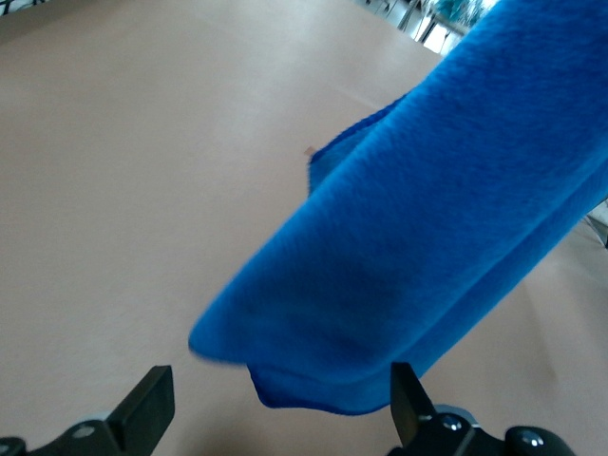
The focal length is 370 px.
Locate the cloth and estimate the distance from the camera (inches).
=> (446, 218), 6.1 inches
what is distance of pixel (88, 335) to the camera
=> 11.5 inches, roughly.
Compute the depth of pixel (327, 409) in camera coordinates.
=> Around 8.5 inches.
